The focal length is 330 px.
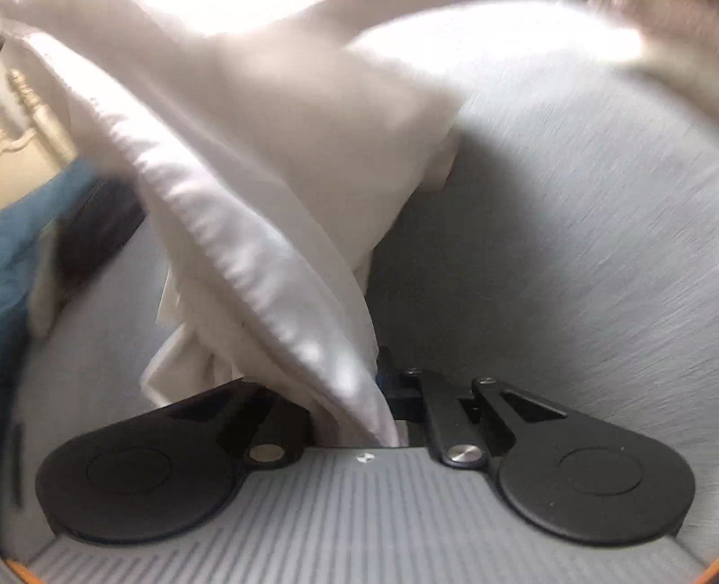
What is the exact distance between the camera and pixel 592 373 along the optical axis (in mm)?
146

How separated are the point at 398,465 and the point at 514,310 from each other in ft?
0.483

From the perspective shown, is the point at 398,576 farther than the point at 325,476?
No

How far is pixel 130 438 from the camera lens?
2.18 inches

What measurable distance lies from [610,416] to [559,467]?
122mm

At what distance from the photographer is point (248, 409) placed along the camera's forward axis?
0.077 m

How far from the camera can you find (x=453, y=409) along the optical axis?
7.9 centimetres

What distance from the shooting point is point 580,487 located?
4.4cm

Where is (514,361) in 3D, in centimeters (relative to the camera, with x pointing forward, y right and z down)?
(17.0, 8.1, 3.6)

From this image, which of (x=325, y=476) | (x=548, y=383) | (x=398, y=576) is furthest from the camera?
(x=548, y=383)

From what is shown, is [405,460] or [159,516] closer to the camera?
[159,516]

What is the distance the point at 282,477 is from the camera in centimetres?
5.4

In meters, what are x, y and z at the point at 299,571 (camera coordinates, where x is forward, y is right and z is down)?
(0.034, -0.009, 0.038)

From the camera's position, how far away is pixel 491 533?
4.0 centimetres

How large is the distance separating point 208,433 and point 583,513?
74 mm

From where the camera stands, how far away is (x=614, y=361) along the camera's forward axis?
0.469 feet

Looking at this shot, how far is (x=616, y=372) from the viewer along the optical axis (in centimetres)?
14.0

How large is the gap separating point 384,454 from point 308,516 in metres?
0.021

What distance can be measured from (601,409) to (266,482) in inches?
6.42

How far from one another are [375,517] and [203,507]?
0.093ft

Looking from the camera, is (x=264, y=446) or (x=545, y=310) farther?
(x=545, y=310)

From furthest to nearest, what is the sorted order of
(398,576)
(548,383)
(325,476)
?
(548,383) > (325,476) > (398,576)

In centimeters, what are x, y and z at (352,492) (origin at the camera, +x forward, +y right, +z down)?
(5.1, -0.2, 3.4)
